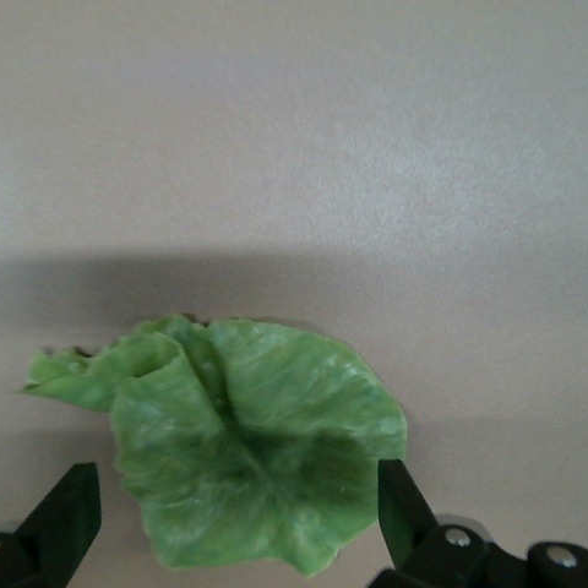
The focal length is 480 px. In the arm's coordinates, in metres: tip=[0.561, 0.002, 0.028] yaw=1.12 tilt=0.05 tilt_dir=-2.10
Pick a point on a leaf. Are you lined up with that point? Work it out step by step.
Leaf: at (244, 464)
Going straight down, the gripper lands at: (247, 438)
Error right in the image ≈ -0.001 m
Error up in the image ≈ -0.011 m
Image right, in the arm's axes = (cos(yaw), sin(yaw)) = (cos(1.12), sin(1.12)) = (0.436, 0.900)
Image up, in the arm's axes = (-sin(yaw), cos(yaw)) = (-0.900, 0.436)
Move = error right × image right + error up × image up = -0.001 × (0.436, 0.900) + (-0.011) × (-0.900, 0.436) = (0.009, -0.006) m
Target = tip + move = (0.561, 0.002) + (0.009, -0.006) = (0.570, -0.004) m
Distance to move = √(0.009² + (-0.006)²) = 0.011 m
Lined up (within 0.02 m)? 0.011 < 0.02, so yes
